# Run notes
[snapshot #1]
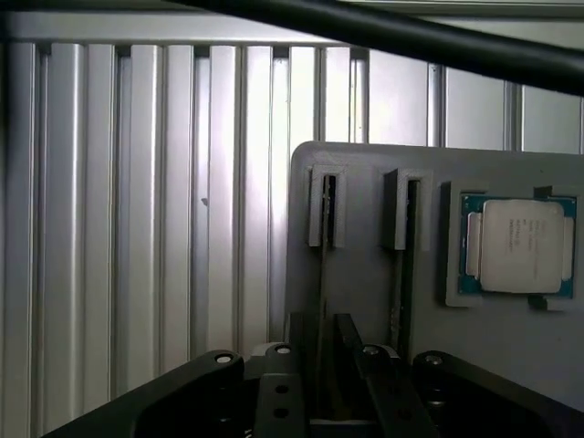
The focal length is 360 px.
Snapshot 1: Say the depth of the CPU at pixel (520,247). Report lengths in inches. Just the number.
6.3
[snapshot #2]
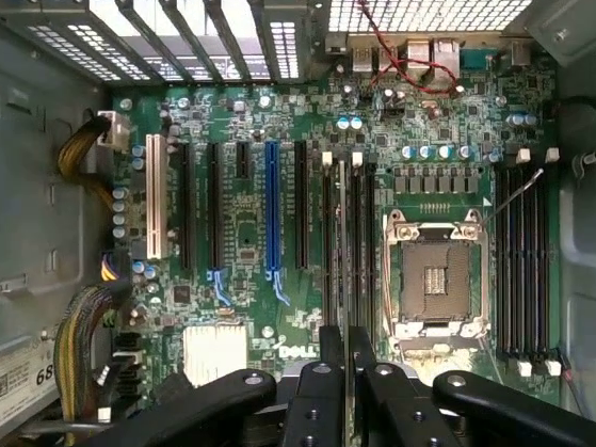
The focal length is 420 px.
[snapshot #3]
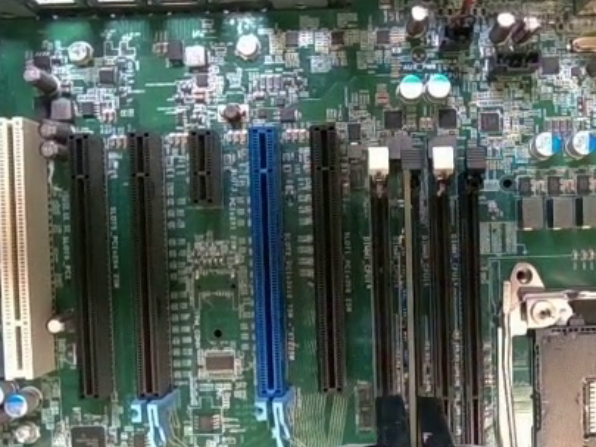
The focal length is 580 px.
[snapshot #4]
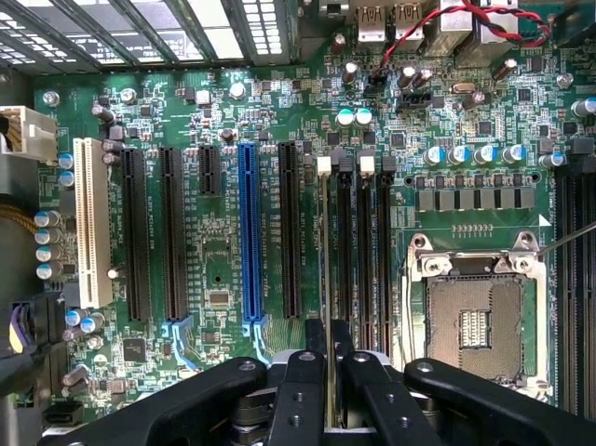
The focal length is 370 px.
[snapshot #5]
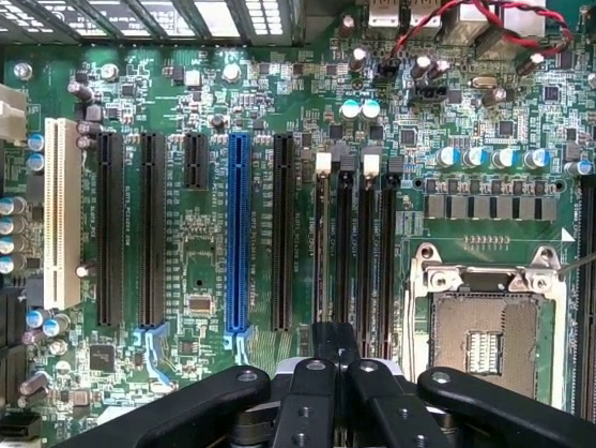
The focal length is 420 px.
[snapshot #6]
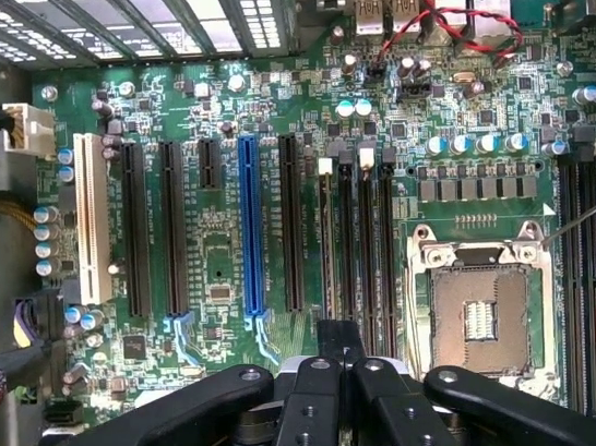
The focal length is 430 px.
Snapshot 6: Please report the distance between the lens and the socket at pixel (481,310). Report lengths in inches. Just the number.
8.7
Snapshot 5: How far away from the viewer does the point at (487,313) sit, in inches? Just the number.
7.7
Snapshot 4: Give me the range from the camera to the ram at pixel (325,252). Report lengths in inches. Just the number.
7.4
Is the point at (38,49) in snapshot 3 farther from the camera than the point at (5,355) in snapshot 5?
Yes
